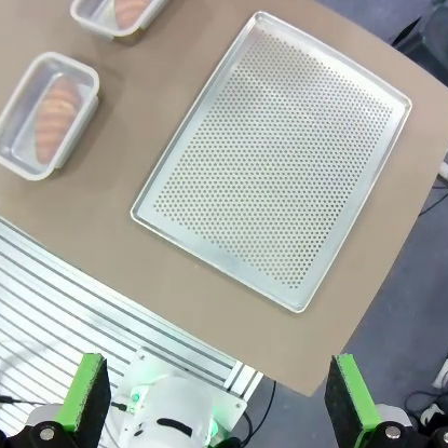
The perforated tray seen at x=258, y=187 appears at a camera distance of 58.9 centimeters.
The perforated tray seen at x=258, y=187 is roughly 30.6 centimeters across.
